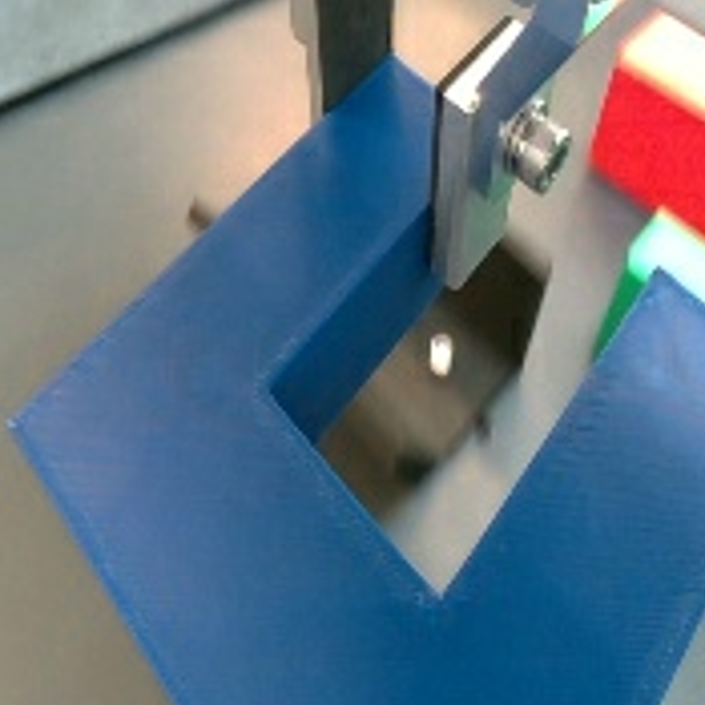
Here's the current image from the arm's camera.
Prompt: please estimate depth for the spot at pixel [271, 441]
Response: 0.115 metres

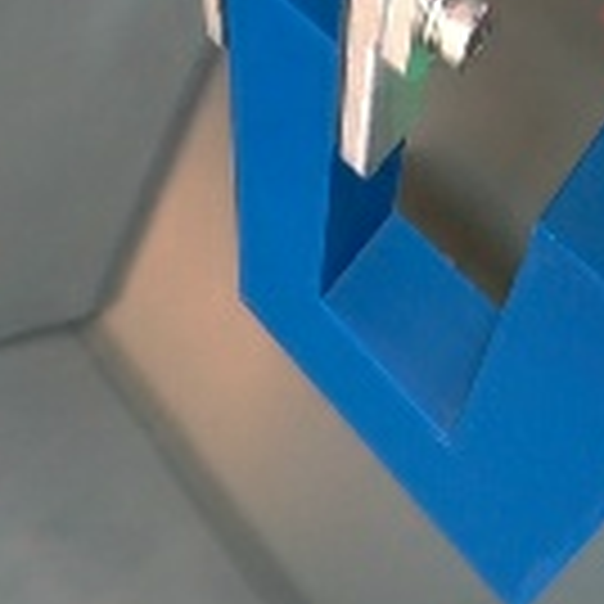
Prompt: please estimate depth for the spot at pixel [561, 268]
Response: 0.114 metres

